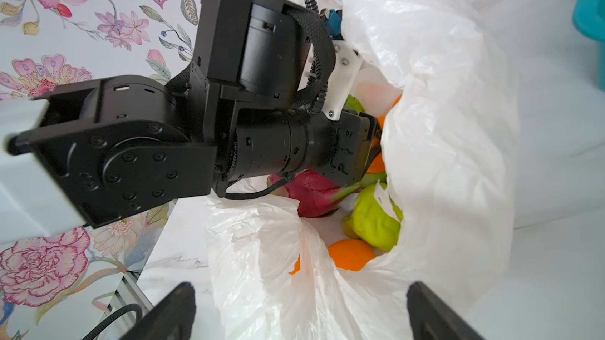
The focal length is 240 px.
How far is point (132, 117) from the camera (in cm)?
11.5
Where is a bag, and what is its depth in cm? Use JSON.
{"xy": [317, 326], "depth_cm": 17.7}
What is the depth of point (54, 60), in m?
0.45
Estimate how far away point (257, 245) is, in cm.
19.7
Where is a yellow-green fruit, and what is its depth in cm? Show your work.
Position in the image: (377, 227)
Edges: (356, 233), (385, 213)
Size in pixels = sqrt((385 - 356)^2 + (233 - 213)^2) = 35 px
Physical size ≈ 4.0 cm
Distance from the camera = focal length * physical size / size in pixels = 240 * 4.0 / 35 = 27.4 cm
